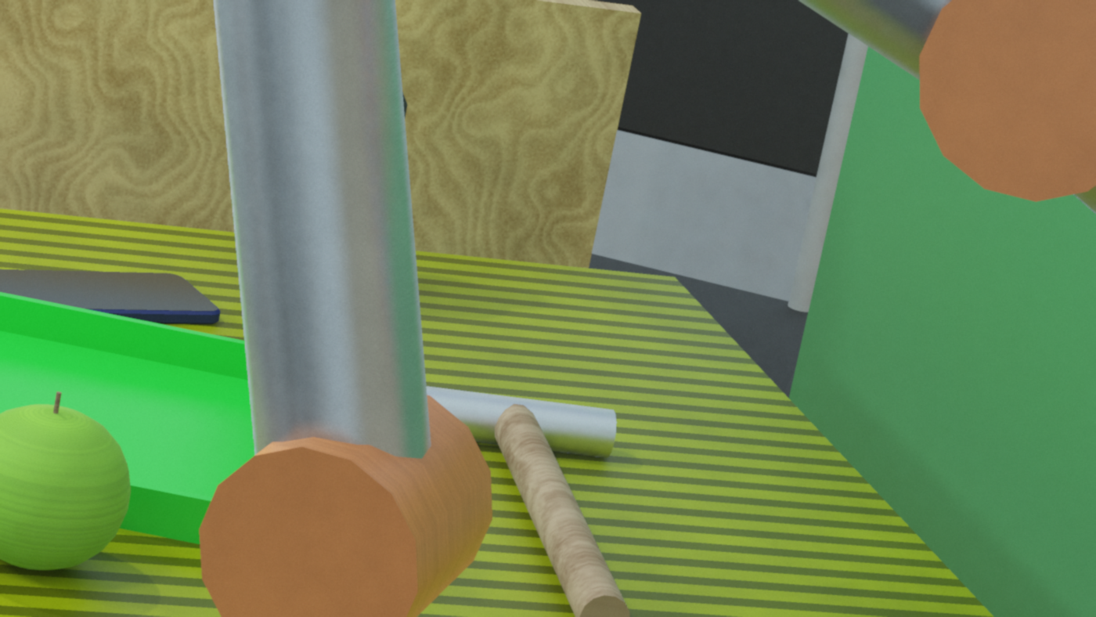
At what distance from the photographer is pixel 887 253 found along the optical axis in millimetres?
2356

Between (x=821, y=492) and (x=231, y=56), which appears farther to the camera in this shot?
(x=821, y=492)

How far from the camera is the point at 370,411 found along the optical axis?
4.723 feet

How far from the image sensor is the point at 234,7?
4.635 ft

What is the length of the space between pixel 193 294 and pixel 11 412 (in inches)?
17.02

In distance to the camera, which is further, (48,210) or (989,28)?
(48,210)

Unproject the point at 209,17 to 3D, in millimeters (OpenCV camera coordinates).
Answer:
(-225, -193, 2476)

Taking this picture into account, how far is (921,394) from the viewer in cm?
228.8

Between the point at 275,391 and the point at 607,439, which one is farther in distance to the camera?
the point at 607,439

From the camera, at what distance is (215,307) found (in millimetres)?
2146

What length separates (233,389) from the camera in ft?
6.665

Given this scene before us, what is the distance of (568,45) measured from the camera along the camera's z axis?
100.56 inches

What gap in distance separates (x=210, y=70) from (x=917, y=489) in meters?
0.567

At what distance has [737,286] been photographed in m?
5.332

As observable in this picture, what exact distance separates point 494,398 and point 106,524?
0.355 metres

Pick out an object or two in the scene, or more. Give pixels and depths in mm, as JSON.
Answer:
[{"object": "hammer", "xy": [546, 482], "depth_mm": 1922}]

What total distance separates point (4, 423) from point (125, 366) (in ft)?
1.024

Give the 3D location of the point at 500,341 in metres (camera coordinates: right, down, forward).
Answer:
(-0.028, 0.020, 2.215)
